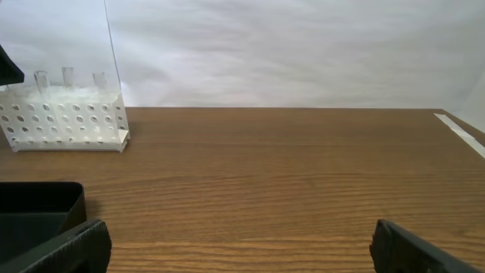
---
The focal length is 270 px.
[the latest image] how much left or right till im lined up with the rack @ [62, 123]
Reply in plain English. Looks like 298 mm left.
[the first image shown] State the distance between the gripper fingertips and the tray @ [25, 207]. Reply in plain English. 344 mm away.
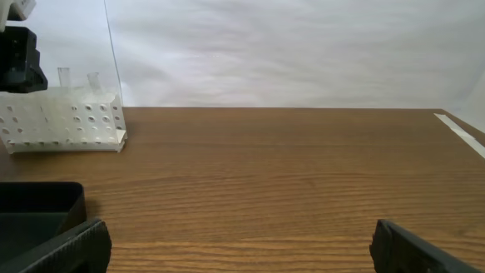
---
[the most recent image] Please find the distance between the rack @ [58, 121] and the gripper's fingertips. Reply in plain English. approx 435 mm
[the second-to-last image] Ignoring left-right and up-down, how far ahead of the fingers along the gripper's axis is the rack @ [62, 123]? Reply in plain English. About 291 mm, forward only.
